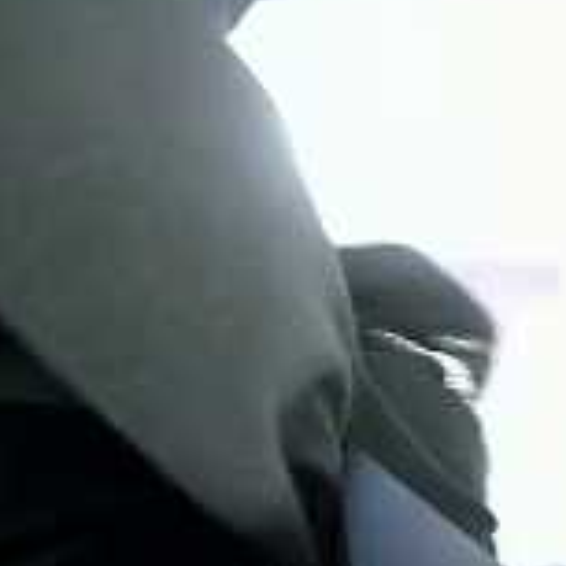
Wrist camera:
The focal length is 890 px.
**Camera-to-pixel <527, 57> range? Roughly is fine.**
About 29 cm

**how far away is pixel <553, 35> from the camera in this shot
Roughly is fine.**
About 29 cm

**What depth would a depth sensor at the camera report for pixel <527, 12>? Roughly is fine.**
About 28 cm

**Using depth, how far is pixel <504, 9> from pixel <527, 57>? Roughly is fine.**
About 2 cm

